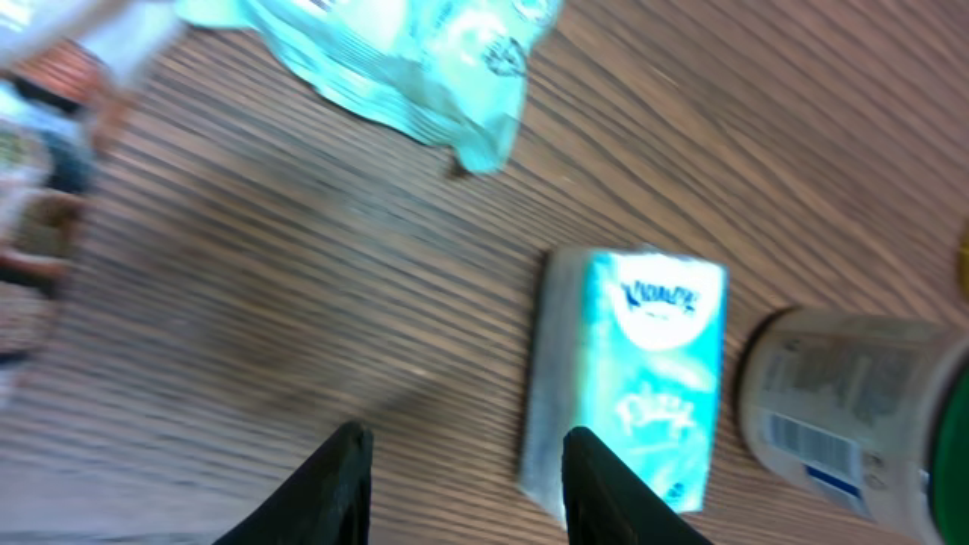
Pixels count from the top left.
If crop_x is updated from the barcode located at (819, 447)'s center x to the Kleenex tissue pack located at (627, 350)'s center x, does the crop move toward the right or left?

left

In a coordinate system for this image where y increases upward, would the mint packet located at (415, 62) get a lower y value than the Kleenex tissue pack located at (627, 350)?

no

Which side of the image has the barcode located at (819, 447) in it, left or right?

right

